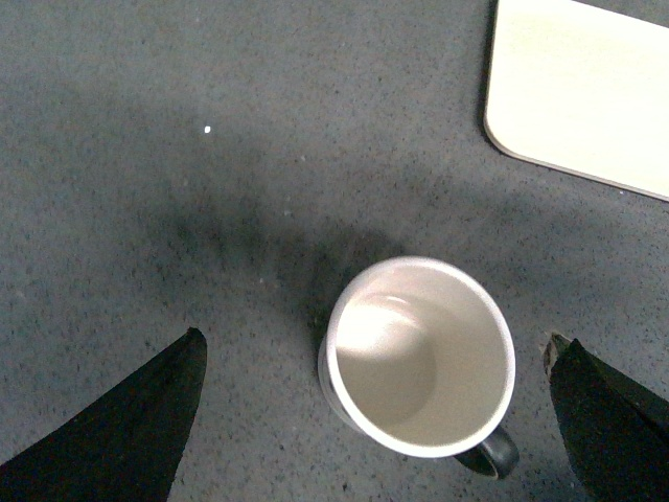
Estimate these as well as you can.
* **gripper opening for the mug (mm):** 90
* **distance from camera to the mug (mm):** 273
